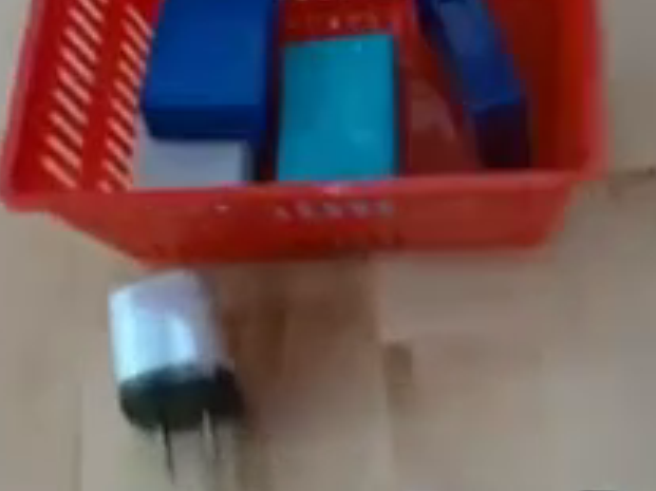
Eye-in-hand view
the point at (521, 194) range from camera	25 centimeters
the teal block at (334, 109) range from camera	31 centimeters
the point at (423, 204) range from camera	26 centimeters
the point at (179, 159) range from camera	31 centimeters
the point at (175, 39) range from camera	31 centimeters
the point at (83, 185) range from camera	30 centimeters
